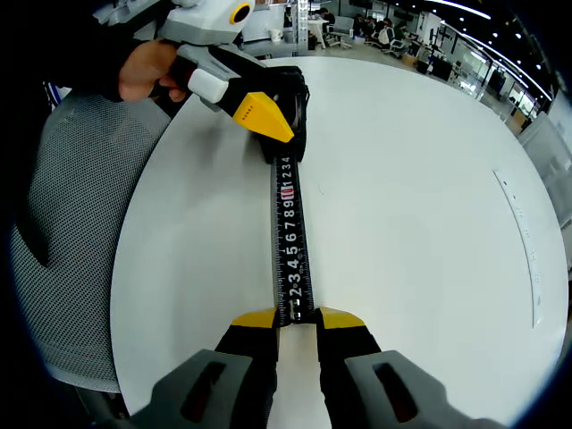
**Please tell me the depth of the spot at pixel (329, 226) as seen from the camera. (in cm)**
15.5 cm

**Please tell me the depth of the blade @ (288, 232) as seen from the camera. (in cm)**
13.4 cm

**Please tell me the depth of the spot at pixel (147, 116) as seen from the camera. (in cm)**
22.1 cm

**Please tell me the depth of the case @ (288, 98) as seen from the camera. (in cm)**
14.0 cm

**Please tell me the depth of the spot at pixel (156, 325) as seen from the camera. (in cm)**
11.7 cm

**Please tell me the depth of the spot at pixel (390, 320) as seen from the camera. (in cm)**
11.8 cm

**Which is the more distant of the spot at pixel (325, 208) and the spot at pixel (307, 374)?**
The spot at pixel (325, 208)

